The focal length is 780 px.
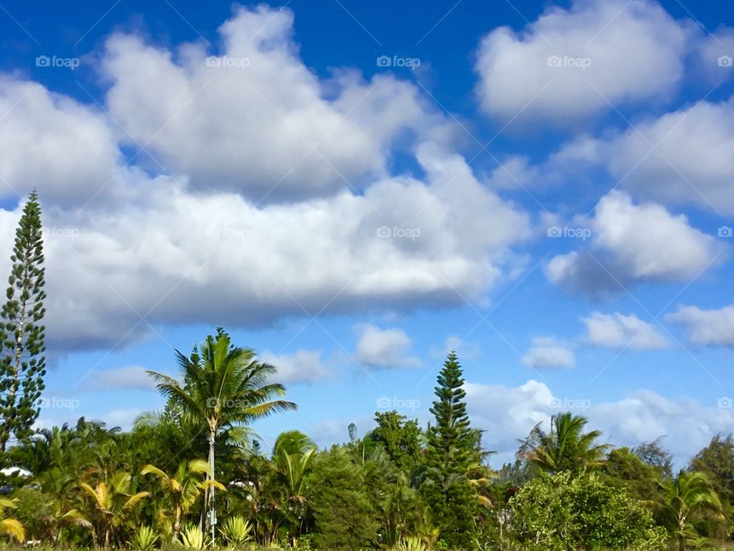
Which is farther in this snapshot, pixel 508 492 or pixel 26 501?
pixel 508 492

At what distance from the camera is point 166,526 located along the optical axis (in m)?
24.3

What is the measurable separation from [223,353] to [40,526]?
24.4 ft

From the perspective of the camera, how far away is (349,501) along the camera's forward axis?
2520 cm

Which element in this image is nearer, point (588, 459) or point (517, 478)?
point (588, 459)

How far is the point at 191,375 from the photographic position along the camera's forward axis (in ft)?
85.3

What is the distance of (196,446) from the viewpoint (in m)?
26.9

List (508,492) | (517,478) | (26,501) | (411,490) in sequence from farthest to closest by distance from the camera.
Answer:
1. (517,478)
2. (508,492)
3. (411,490)
4. (26,501)

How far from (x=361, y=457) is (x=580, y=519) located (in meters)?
13.8

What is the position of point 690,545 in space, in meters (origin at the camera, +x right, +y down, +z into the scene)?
(14.46, 12.05, 34.71)

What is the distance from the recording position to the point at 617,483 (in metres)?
34.6

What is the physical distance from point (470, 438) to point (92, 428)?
20883 mm

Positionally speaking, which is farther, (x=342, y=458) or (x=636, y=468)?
(x=636, y=468)

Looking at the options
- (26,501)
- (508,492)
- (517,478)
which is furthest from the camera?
(517,478)

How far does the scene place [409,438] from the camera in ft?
130

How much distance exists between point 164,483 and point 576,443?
19.7m

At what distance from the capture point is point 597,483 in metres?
24.7

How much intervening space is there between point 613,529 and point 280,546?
10668mm

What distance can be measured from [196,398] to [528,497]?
436 inches

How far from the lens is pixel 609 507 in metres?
24.9

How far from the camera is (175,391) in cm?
2563

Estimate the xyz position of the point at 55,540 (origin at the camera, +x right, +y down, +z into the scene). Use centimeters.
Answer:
(-918, 782, 2332)

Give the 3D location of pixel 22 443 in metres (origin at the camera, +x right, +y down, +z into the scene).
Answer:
(-15.50, 7.55, 35.59)
